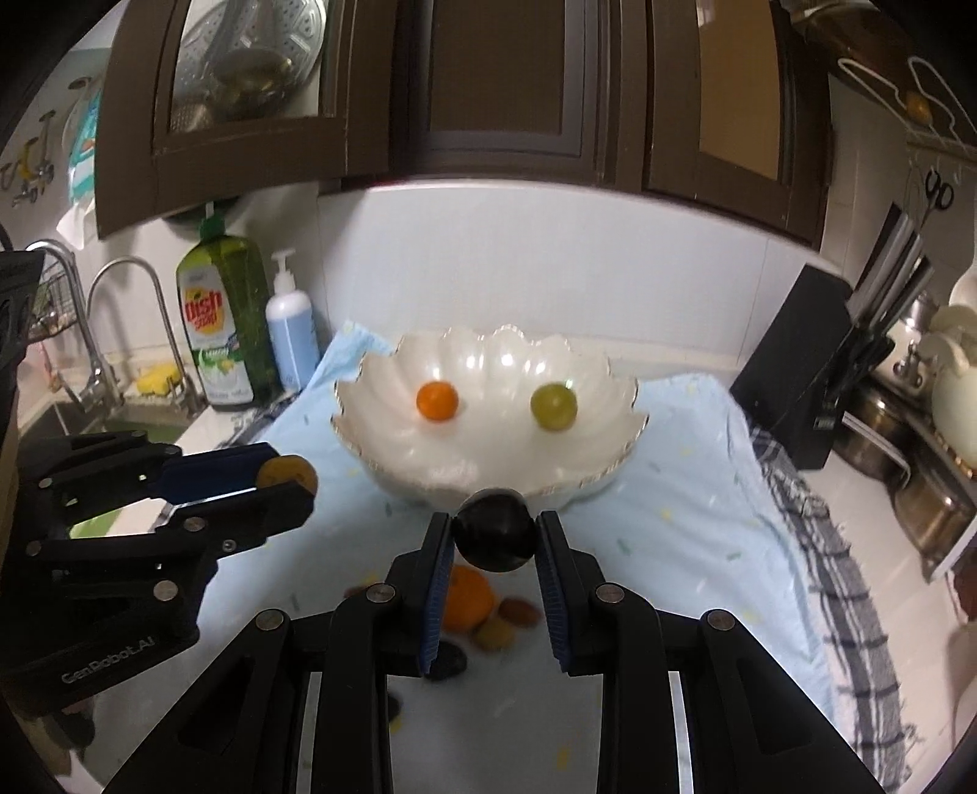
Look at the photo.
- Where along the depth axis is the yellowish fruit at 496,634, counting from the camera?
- 0.200m
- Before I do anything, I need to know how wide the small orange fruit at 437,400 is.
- 0.045m
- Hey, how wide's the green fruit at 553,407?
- 0.048m
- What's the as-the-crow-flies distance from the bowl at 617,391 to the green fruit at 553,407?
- 0.067m
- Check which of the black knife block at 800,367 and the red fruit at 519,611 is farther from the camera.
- the black knife block
